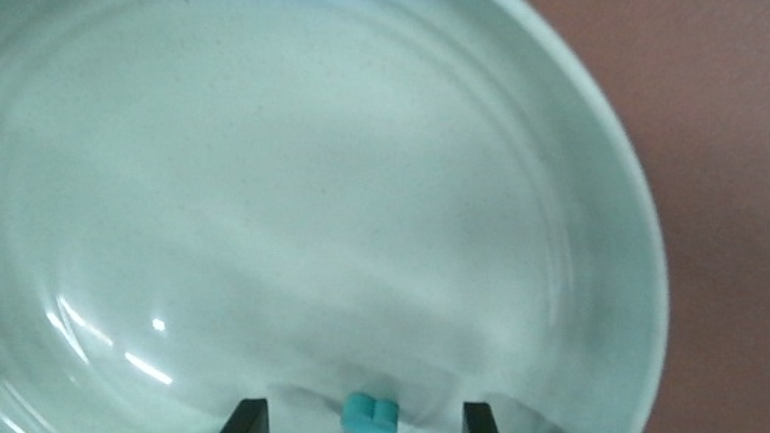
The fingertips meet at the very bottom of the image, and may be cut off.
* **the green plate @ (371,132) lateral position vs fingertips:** Right by 3 mm
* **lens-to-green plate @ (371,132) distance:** 134 mm
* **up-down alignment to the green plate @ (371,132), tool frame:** Up by 84 mm
